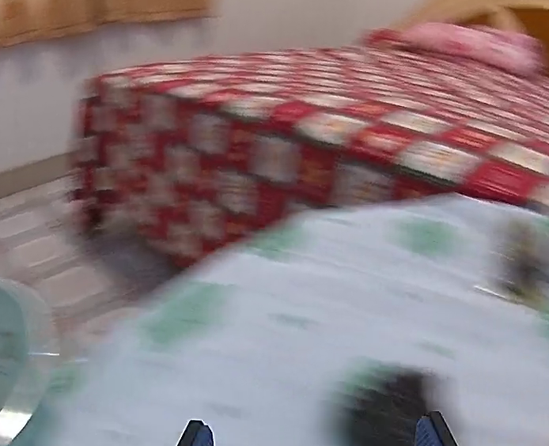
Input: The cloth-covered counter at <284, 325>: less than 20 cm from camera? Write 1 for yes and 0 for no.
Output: 0
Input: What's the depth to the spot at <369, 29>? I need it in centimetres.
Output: Around 290.4 cm.
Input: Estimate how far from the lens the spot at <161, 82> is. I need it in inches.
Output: Estimated at 43.7 in.
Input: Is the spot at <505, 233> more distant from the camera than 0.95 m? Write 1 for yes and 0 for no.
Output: 0
